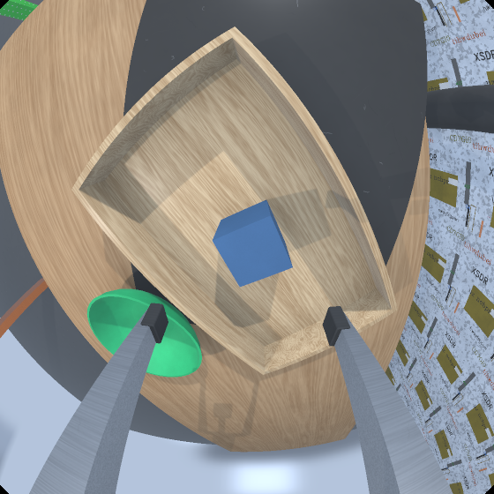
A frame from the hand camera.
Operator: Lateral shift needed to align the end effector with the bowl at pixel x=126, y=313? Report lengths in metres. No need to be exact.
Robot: Should be 0.16 m left.
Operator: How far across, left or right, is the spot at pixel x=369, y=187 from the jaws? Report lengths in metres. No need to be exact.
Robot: 0.12 m right, more or less.
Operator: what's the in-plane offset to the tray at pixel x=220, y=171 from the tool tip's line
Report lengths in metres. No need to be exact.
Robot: That's 0.02 m left and 0.05 m up.
